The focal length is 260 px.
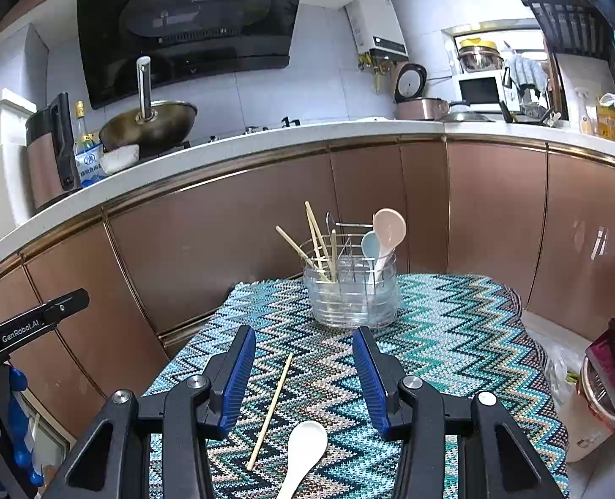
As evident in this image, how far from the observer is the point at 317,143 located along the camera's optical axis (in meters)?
0.628

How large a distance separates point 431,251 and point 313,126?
72.7 centimetres

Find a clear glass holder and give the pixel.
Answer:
(351, 293)

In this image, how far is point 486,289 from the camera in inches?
16.03

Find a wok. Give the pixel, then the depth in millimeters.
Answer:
(148, 124), 535 millimeters

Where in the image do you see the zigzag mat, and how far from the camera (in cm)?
(446, 337), 33.4 cm

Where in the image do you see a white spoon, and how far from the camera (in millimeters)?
(300,464), 201 millimeters

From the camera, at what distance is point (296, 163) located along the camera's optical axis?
2.018ft

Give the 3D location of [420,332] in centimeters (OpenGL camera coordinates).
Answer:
(17.4, -12.4, -35.9)

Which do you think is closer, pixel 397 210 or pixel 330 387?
pixel 330 387

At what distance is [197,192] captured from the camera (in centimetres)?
51.2

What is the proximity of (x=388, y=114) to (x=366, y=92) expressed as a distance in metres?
0.210

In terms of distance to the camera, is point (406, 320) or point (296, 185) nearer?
point (406, 320)

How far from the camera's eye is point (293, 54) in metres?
1.056

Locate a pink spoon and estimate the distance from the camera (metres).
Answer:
(389, 231), 0.339 metres

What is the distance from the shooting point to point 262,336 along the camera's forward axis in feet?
1.395

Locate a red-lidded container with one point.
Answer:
[594,409]

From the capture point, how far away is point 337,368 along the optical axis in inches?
13.05

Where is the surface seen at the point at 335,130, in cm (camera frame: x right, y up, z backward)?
(7.5, 31.6, -63.9)

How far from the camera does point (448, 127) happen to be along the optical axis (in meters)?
0.861

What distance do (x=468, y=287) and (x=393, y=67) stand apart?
1.496 m

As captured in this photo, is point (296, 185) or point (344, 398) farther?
point (296, 185)

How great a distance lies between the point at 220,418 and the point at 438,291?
46.2 centimetres
